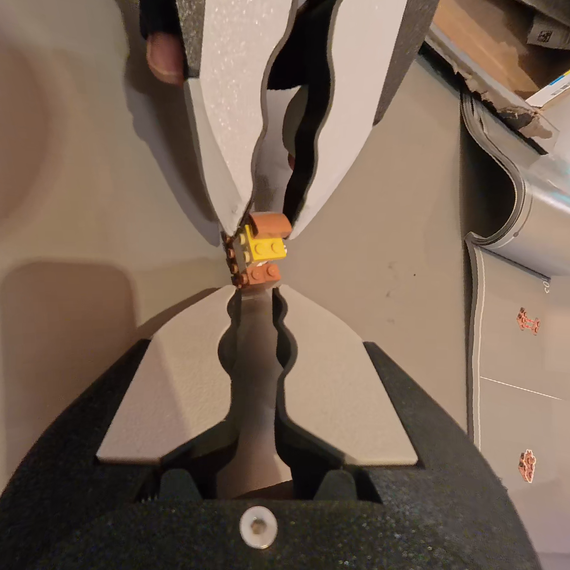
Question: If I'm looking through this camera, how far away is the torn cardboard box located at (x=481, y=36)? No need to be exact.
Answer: 0.33 m

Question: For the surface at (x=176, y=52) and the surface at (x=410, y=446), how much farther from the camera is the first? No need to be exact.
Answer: 0.04 m

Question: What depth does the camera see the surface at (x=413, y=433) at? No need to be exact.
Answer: 0.07 m

